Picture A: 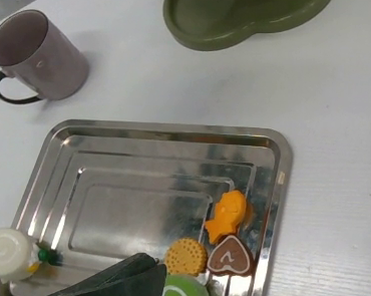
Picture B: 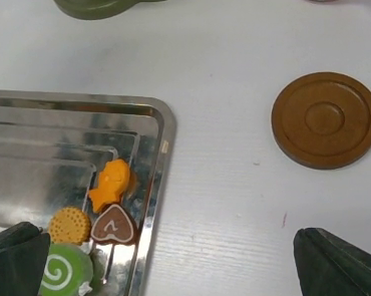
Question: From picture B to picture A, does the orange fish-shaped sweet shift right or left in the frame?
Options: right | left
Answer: right

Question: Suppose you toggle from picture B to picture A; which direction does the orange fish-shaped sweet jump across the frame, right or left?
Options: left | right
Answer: right

